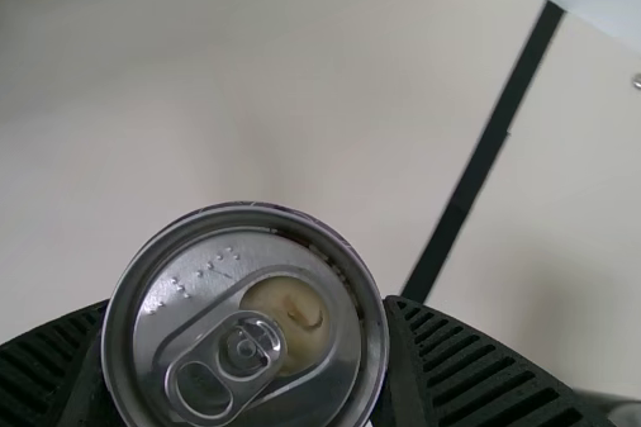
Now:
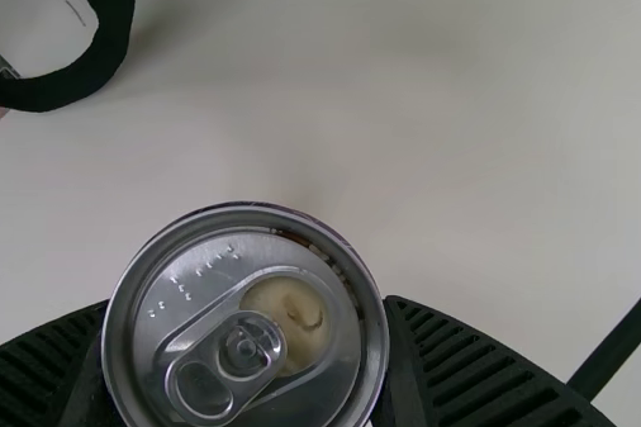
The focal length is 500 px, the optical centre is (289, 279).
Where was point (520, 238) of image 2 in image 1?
[323, 197]
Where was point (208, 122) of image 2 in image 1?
[10, 158]
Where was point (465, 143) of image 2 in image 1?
[255, 123]
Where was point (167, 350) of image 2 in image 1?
moved
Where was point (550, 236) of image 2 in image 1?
[350, 188]
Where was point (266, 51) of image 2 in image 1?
[51, 79]
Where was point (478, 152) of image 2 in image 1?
[269, 129]
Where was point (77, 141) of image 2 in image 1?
out of view
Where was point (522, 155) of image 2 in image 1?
[309, 122]
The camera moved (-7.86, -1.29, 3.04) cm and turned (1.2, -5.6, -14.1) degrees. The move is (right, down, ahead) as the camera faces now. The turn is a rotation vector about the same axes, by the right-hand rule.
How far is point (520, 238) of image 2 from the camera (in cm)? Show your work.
Same point in image 1: (323, 197)
Lens distortion: small
With the camera's turn undone = (323, 197) rotated by (-1.2, 5.6, 14.1) degrees = (390, 223)
Parallax in x = 390 - 520 = -130 px
Pixels from centre = 390 - 289 = 101 px
Depth = (focal length * move right - pixels from centre * move ahead) / parallax = (500 * (-7.86) - 101 * 3.04) / (-130) = (-3930 - 307.04) / (-130) = -4237.04 / (-130) = 32.6 cm
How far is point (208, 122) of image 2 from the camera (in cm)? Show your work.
Same point in image 1: (10, 158)
Lens distortion: small
With the camera's turn undone = (10, 158) rotated by (-1.2, 5.6, 14.1) degrees = (106, 119)
Parallax in x = 106 - 208 = -102 px
Pixels from centre = 106 - 289 = -183 px
Depth = (focal length * move right - pixels from centre * move ahead) / parallax = (500 * (-7.86) - (-183) * 3.04) / (-102) = (-3930 - (-556.32)) / (-102) = -3373.68 / (-102) = 33.1 cm
